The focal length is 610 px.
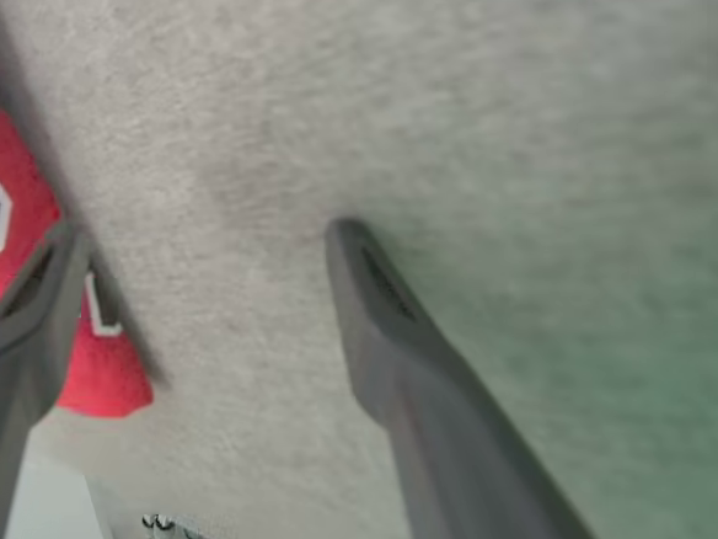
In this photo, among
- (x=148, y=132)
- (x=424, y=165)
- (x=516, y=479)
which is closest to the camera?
(x=516, y=479)

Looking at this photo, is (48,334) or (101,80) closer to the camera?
(48,334)

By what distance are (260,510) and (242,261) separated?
0.266 ft

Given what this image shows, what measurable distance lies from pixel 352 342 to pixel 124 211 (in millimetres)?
80

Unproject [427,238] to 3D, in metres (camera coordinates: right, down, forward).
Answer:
(0.010, -0.005, 0.100)

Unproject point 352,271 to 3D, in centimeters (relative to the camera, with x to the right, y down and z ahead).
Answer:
(-0.1, 0.0, 9.5)

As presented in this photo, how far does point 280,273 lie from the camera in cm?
12.2

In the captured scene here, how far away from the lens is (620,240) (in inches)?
3.37

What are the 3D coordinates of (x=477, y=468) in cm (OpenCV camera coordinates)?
(1.2, 2.1, 7.3)

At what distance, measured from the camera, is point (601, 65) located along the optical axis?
77 mm

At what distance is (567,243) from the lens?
0.089 meters

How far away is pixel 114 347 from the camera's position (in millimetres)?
166

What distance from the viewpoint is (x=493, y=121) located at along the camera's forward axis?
8.6 cm

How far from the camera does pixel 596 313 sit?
92 mm

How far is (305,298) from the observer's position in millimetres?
121

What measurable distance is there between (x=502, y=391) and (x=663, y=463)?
0.86 inches

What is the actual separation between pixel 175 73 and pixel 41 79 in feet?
0.183

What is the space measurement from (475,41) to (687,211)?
0.032m

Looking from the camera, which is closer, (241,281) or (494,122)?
(494,122)

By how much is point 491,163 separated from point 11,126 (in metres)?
0.135

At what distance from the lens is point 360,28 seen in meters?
0.089

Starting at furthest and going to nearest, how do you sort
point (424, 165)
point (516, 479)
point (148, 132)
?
point (148, 132)
point (424, 165)
point (516, 479)

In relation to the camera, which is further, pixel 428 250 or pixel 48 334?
pixel 428 250
